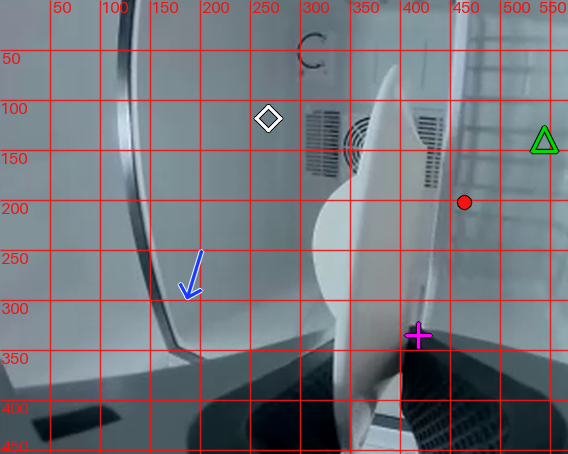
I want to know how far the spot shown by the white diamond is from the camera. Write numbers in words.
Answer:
fourteen inches
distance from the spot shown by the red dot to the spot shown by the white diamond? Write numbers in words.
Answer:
ten inches
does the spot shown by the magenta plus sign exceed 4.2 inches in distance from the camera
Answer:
no
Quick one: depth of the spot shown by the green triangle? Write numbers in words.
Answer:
nine inches
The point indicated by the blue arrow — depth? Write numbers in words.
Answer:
twelve inches
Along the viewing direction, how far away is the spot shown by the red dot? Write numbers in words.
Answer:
twelve inches
